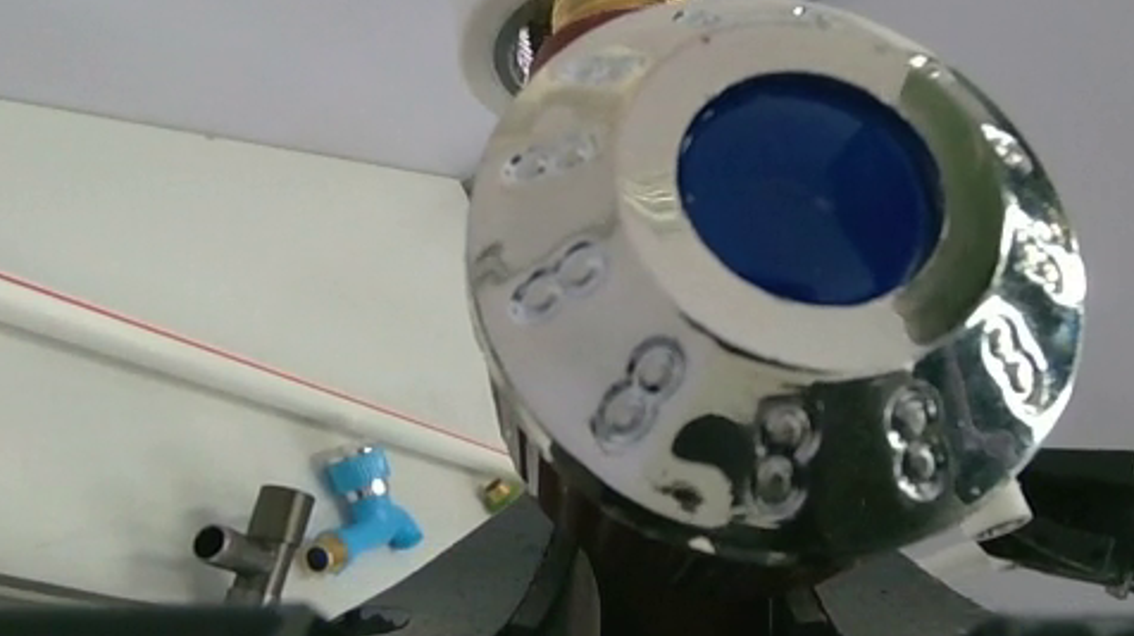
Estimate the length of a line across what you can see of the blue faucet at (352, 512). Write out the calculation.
Physical size: about 6.7 cm
Opposite edges: (335, 456), (365, 551)
Size in the image = sqrt((365 - 335)^2 + (551 - 456)^2) = 100 px
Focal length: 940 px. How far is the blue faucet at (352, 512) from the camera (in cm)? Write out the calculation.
Distance from the camera = focal length * physical size / size in the image = 940 * 6.7 / 100 = 63.0 cm
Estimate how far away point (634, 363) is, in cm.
7.0
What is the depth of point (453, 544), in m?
0.093
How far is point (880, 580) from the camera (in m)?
0.085
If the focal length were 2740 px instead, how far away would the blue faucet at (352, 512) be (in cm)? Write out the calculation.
Distance from the camera = focal length * physical size / size in the image = 2740 * 6.7 / 100 = 183.6 cm
